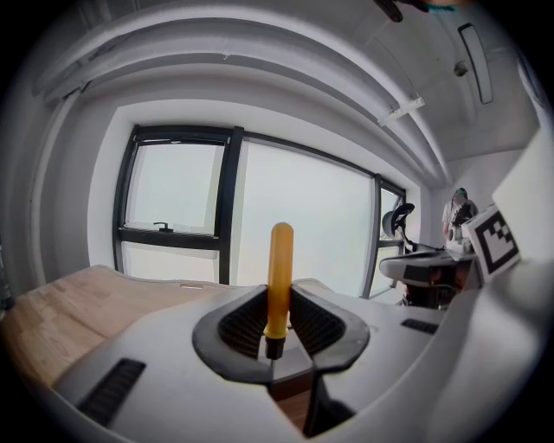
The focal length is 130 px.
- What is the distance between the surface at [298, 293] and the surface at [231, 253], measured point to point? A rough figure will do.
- approx. 100 centimetres
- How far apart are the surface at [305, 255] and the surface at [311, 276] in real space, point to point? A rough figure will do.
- approx. 23 centimetres
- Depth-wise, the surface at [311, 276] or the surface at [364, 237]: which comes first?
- the surface at [311, 276]
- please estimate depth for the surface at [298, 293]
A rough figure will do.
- approx. 9 centimetres
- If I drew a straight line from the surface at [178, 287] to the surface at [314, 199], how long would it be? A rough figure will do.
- approx. 121 centimetres
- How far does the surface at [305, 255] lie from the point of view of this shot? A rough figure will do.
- approx. 119 centimetres
